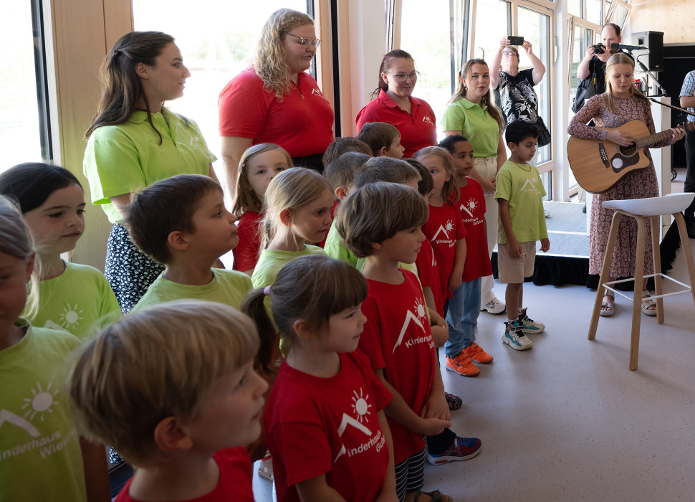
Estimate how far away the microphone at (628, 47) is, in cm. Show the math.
Opposite edges: (610, 45), (647, 48)
True span across the line of sight ≈ 30.5 cm
Apparent span = sqrt((647 - 610)^2 + (48 - 45)^2) = 37 px
Focal length ≈ 610 px
Distance from the camera = focal length * true span / apparent span = 610 * 30.5 / 37 = 502.8 cm
